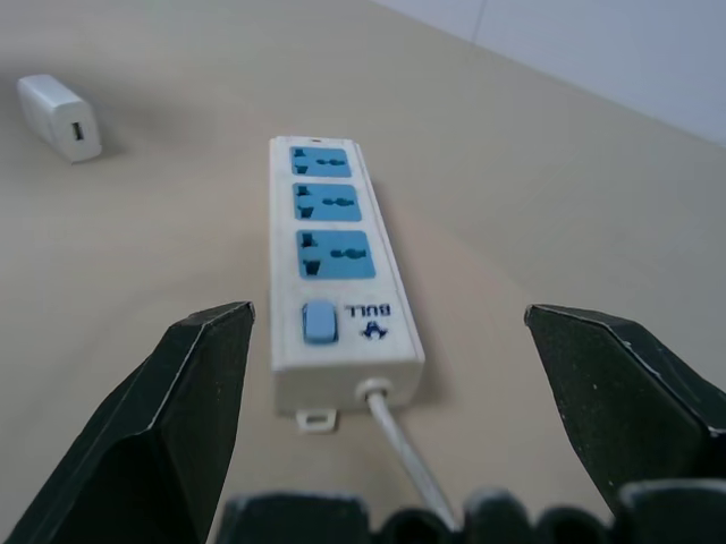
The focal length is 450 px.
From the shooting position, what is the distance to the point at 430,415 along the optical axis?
0.177 metres

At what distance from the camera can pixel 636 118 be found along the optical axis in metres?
0.464

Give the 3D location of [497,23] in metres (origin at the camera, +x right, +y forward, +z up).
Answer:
(0.164, 0.519, 0.292)

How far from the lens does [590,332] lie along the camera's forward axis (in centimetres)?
7.9

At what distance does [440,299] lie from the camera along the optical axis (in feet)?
0.745

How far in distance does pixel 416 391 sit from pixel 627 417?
0.120 metres

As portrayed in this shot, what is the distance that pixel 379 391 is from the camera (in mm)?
168

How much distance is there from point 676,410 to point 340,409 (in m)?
0.128

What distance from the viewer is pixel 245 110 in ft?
1.165

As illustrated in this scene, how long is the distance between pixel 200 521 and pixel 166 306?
0.495 ft

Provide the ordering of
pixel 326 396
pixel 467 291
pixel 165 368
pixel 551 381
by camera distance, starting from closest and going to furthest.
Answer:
1. pixel 165 368
2. pixel 551 381
3. pixel 326 396
4. pixel 467 291

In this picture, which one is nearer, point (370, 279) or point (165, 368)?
point (165, 368)

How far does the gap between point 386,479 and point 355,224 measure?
111 mm

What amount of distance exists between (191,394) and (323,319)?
98 mm

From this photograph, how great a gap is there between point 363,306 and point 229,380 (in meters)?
0.094

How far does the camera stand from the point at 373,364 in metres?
0.158

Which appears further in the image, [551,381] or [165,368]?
[551,381]

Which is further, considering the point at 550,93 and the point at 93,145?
the point at 550,93

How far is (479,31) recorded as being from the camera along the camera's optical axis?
540mm

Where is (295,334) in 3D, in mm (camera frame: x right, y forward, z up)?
(-22, 160, -23)

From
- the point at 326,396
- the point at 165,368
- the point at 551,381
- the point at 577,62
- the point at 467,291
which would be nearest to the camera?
the point at 165,368

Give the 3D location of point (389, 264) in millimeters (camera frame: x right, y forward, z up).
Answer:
(14, 196, 3)

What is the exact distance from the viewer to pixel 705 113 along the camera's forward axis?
406 millimetres
